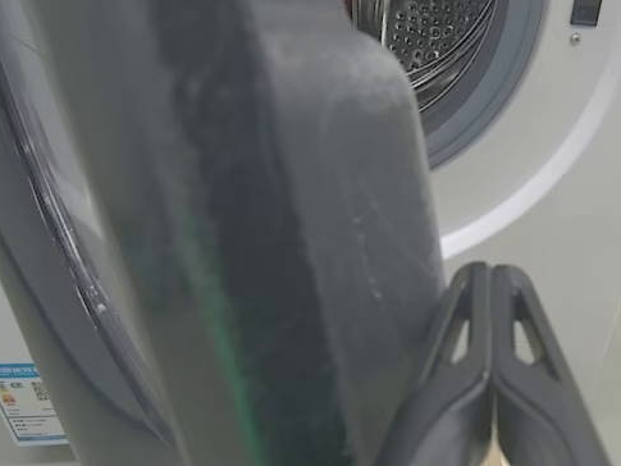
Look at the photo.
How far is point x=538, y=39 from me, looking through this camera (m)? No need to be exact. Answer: Approximately 0.41 m.
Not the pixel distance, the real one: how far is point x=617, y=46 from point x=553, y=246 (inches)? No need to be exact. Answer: My estimate is 7 in.
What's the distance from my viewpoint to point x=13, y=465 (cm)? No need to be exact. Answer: 59 cm, roughly.
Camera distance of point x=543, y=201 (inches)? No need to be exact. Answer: That's 18 in.
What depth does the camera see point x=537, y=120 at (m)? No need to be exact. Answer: 0.44 m from the camera.
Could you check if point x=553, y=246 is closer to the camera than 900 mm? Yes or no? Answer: Yes.
